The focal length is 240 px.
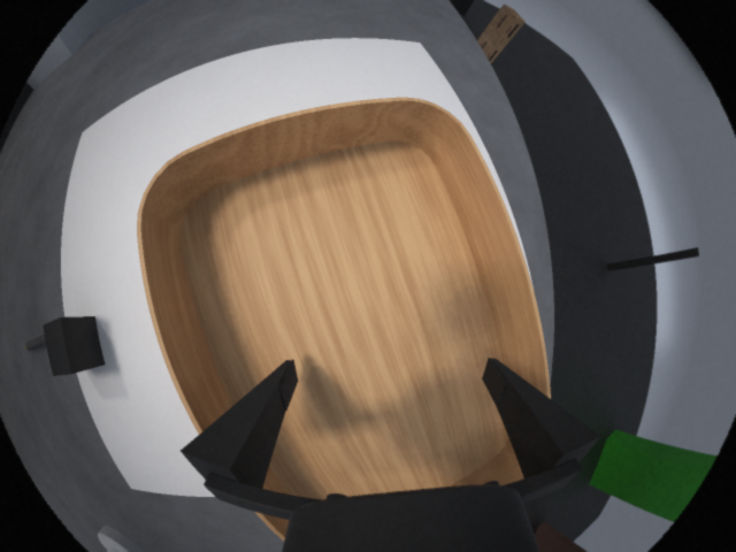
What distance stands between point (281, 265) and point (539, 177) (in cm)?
167.3

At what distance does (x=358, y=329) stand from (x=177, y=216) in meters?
0.123

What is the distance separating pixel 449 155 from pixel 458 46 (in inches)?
8.62

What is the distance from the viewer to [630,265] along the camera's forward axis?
1.078 metres

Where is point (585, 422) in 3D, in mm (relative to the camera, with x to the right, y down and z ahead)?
(1749, 1177, 1142)

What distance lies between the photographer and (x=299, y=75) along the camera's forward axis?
142 mm

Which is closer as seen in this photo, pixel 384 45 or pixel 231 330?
pixel 231 330

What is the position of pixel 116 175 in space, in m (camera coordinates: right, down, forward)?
(-0.196, -0.078, 0.105)

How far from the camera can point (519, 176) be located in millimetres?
174

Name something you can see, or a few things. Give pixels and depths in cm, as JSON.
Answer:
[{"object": "tray", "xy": [346, 293], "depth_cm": 13.0}]

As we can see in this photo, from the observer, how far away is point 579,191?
1301 mm

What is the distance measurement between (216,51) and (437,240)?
0.273 meters

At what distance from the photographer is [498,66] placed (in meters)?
1.312

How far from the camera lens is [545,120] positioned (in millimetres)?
1329

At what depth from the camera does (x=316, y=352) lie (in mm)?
124

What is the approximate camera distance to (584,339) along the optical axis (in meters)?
1.163

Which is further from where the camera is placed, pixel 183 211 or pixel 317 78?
pixel 317 78
